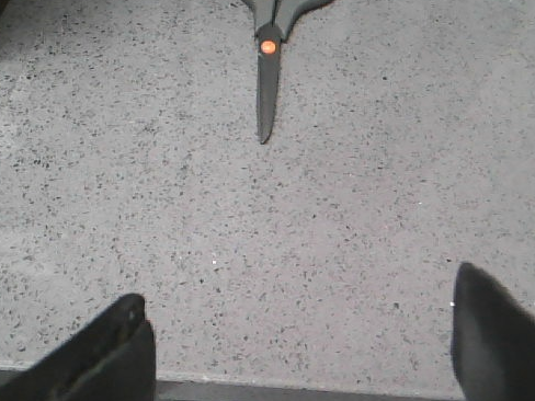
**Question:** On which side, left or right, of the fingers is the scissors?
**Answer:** left

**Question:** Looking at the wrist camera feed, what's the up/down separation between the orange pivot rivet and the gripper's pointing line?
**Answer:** up 2.6 cm

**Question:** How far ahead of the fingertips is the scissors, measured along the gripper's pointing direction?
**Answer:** 33.2 cm

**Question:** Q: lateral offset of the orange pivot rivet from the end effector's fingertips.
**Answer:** left 2.4 cm

